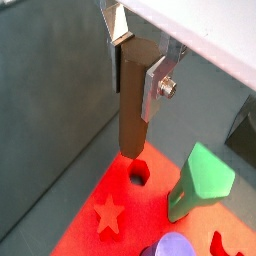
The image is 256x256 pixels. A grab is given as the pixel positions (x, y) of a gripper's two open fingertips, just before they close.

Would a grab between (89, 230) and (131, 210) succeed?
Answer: Yes

